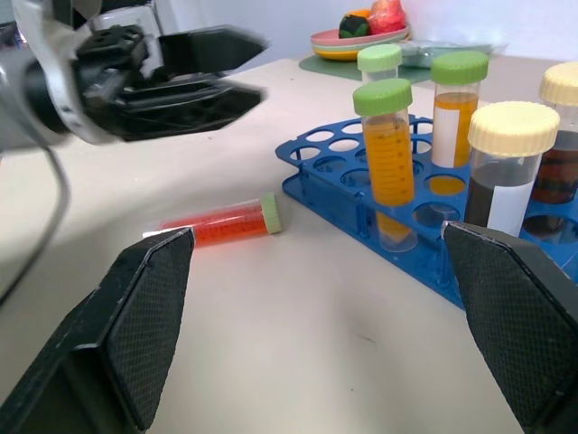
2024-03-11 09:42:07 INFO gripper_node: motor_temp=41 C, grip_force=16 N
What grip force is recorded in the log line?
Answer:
The recorded grip force is 16 N.
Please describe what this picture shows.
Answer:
The picture shows a robotic gripper's view of a pale tabletop with a blue rack of capped tubes, a tube of red contents lying beside it, another robotic gripper at the left, and stacked colourful dishes in the background.
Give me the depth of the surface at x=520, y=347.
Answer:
The camera is 2.6 inches from the surface at x=520, y=347.
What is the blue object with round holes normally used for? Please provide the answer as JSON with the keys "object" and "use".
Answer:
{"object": "tube rack", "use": "holding tubes upright"}
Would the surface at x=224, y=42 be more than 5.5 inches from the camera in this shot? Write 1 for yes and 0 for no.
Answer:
1
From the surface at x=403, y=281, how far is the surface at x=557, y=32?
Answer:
Roughly 21.0 inches in a straight line.
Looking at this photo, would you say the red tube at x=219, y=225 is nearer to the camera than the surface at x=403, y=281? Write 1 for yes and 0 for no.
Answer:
0
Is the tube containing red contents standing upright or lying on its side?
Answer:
Lying on its side
